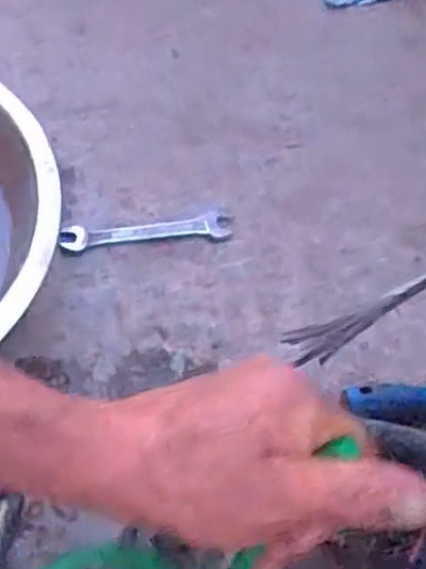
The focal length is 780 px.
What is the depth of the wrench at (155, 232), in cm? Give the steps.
Opposite edges: (57, 241), (232, 225)
True span across the line of sight ~ 15.1 cm
Apparent span = sqrt((232 - 57)**2 + (241 - 225)**2) = 176 px
Depth = focal length * true span / apparent span = 780 * 15.1 / 176 = 66.9 cm
